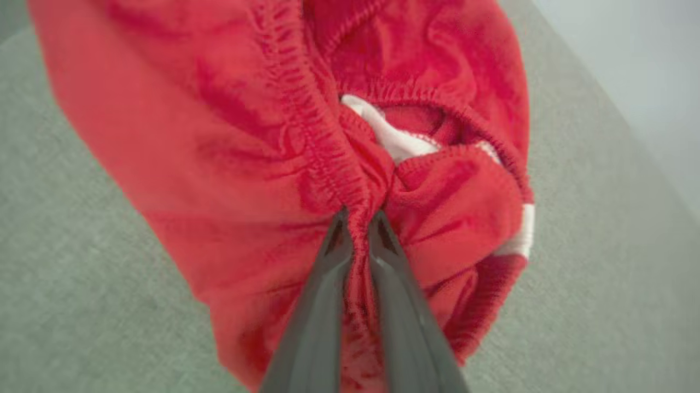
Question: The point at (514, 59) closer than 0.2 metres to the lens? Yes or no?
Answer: Yes.

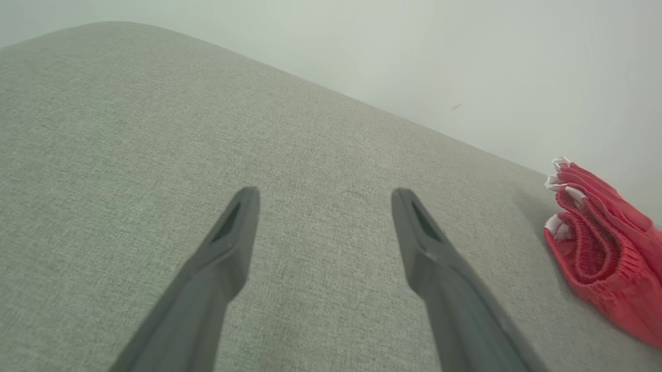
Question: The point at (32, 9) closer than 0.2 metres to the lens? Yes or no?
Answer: No.

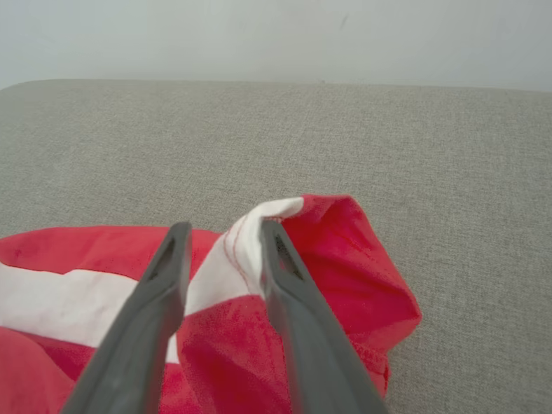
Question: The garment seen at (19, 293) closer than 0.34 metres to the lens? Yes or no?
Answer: Yes.

